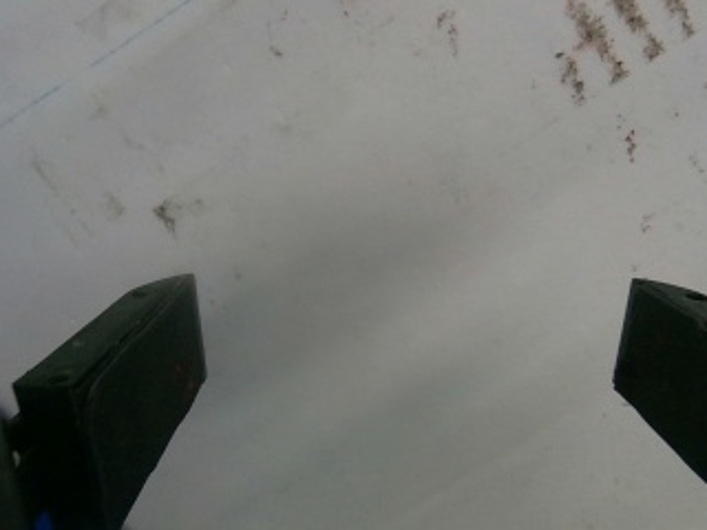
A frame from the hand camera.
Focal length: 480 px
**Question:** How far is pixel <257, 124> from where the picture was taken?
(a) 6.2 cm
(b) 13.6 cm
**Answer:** b

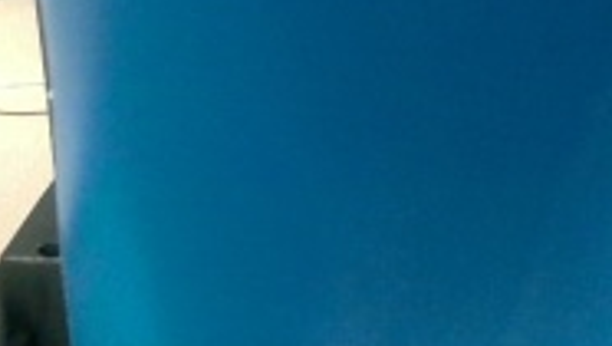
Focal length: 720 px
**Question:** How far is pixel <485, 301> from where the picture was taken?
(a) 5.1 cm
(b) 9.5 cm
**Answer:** a

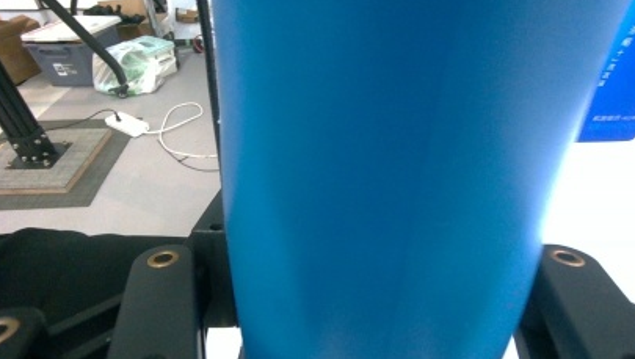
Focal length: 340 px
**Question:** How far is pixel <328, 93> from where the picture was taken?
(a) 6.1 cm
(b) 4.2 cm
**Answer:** b

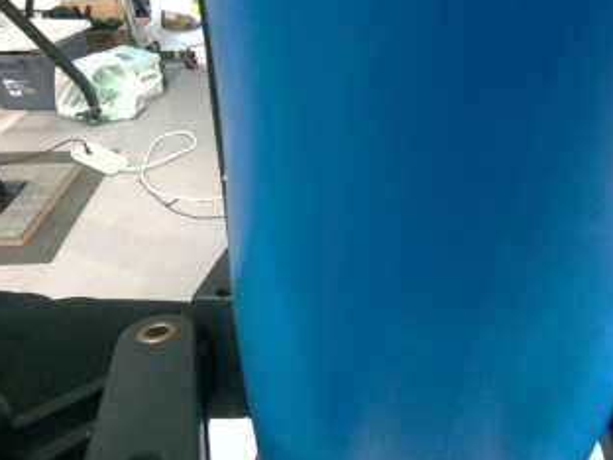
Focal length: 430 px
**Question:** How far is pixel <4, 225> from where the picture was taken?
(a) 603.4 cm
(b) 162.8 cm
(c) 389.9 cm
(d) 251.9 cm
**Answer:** b

